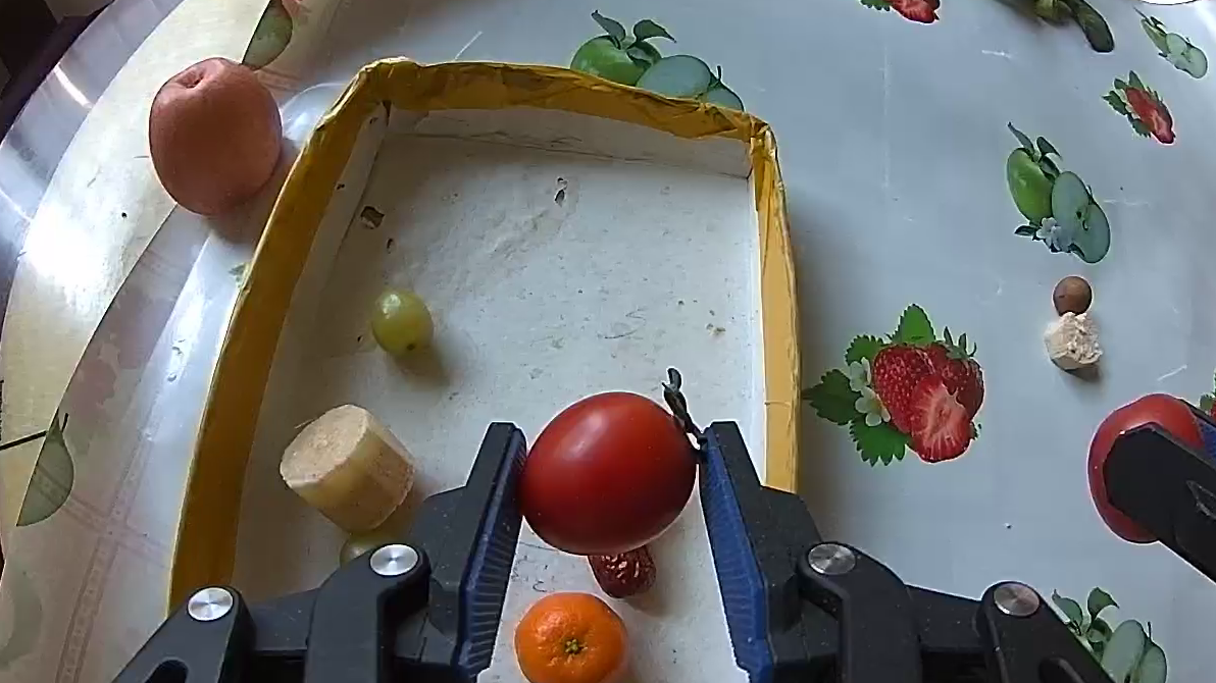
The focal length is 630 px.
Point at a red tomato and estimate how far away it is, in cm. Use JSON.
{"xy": [607, 472], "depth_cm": 10.4}
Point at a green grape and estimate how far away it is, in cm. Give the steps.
Pixel: (403, 321)
Opposite edges: (401, 290), (401, 359)
Span in pixels = 359 - 290 = 69 px
Actual span ≈ 2.6 cm
Distance from the camera = focal length * actual span / span in pixels = 630 * 2.6 / 69 = 23.7 cm
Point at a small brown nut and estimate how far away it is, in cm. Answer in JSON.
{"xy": [1073, 296], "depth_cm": 26.5}
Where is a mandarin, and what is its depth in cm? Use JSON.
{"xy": [571, 642], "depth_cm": 16.6}
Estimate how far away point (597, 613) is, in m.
0.17
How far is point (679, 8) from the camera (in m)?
0.33
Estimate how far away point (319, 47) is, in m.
0.31
